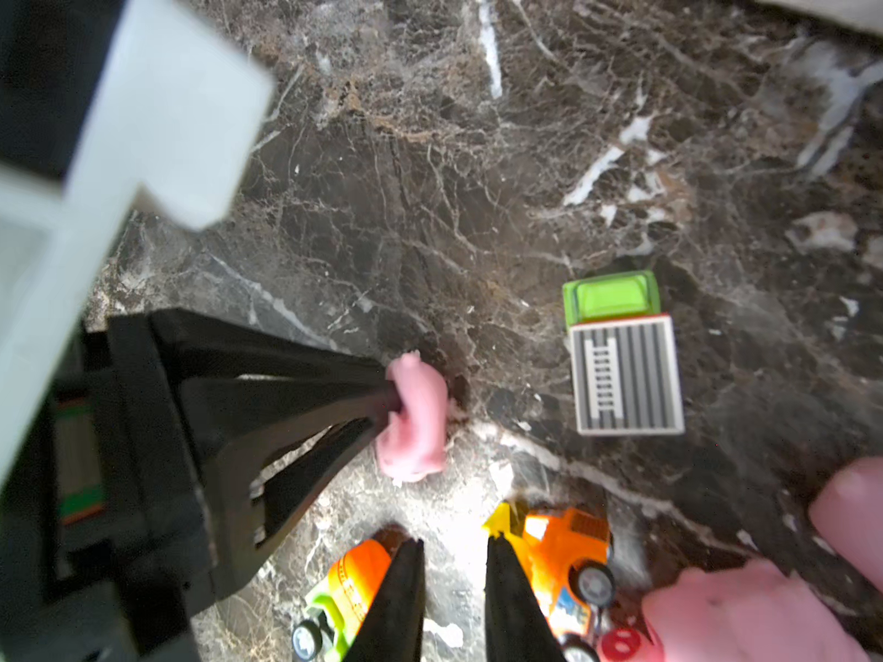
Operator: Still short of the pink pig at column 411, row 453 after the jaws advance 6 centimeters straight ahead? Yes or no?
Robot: no
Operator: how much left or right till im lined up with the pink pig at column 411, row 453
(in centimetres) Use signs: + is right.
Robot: -1.5
